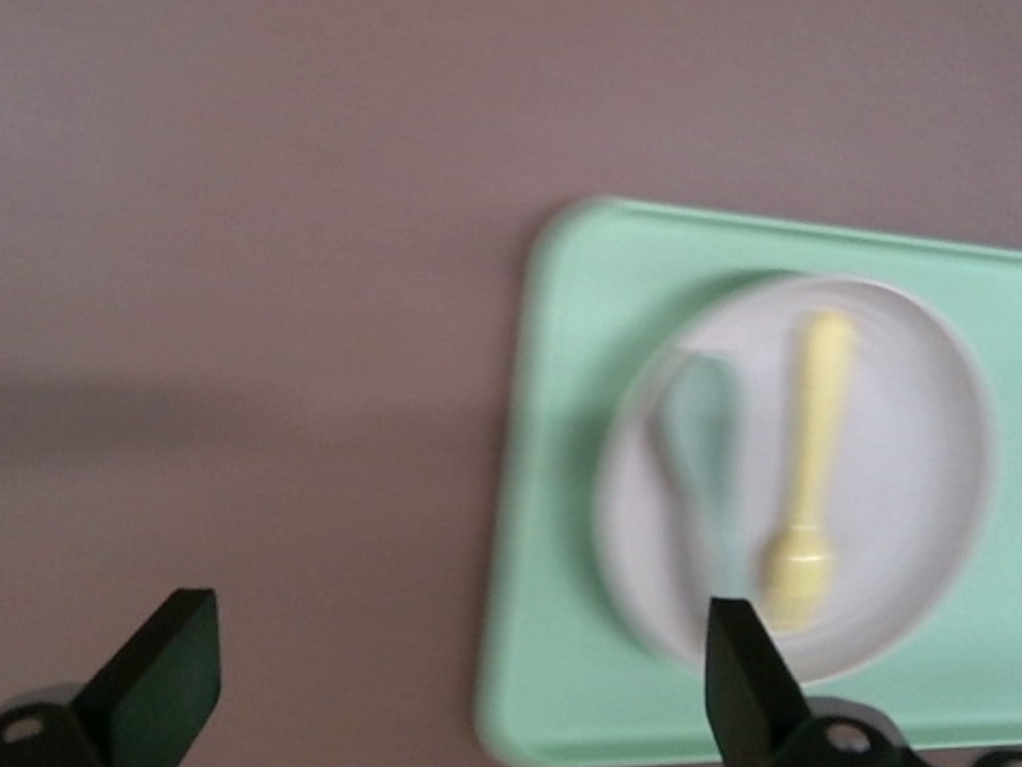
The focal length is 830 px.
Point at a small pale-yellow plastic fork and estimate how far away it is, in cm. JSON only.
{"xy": [800, 556], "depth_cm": 38.7}
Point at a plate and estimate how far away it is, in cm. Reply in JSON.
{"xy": [916, 447], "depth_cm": 40.3}
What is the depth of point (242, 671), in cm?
35.1
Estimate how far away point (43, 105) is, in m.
0.303
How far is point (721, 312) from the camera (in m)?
0.363
